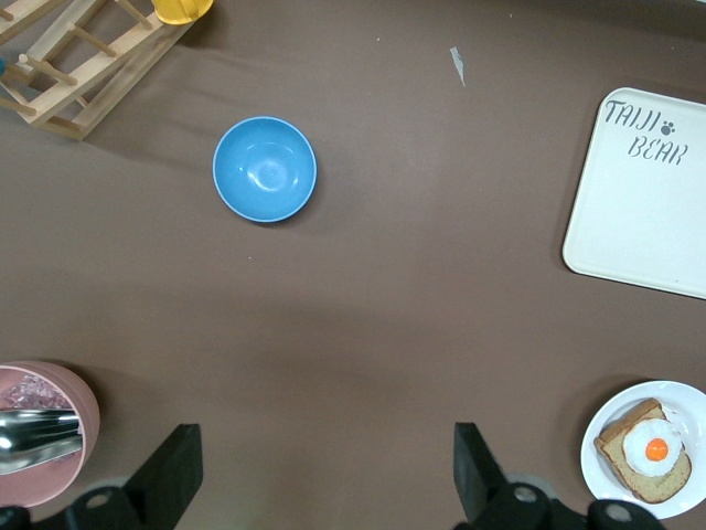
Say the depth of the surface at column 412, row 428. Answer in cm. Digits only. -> 65.2
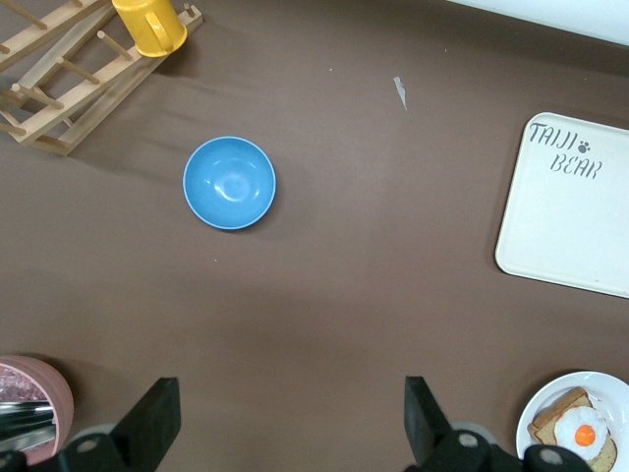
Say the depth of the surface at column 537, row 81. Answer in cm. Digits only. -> 59.9
